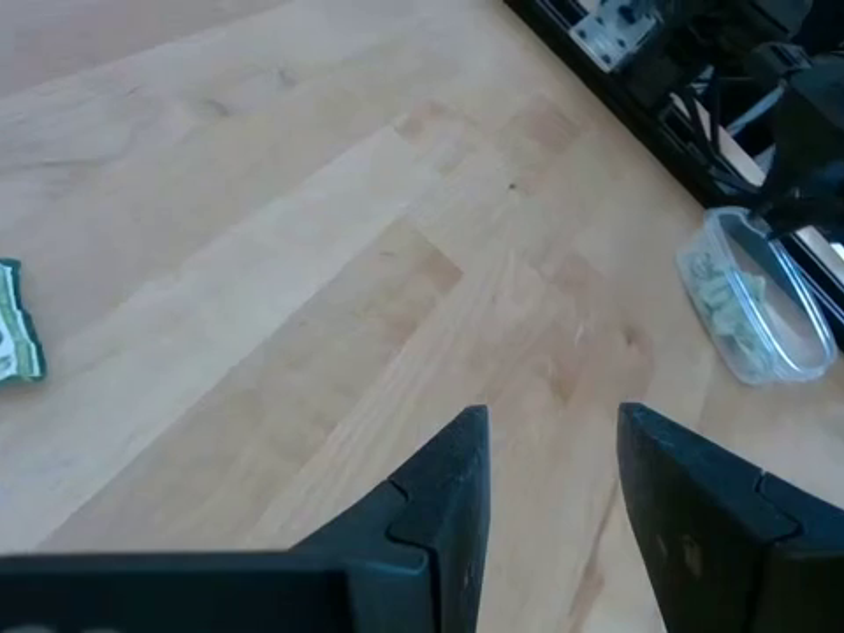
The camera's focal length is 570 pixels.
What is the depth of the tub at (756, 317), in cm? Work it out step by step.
True size ≈ 14.3 cm
Opposite edges: (705, 219), (799, 381)
Size in the image = √((799 − 705)² + (381 − 219)²) = 187 px
Depth = focal length × true size ÷ size in the image = 570 × 14.3 ÷ 187 = 43.6 cm
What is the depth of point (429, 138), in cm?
36.0
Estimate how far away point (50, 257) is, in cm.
20.9
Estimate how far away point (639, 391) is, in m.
0.364
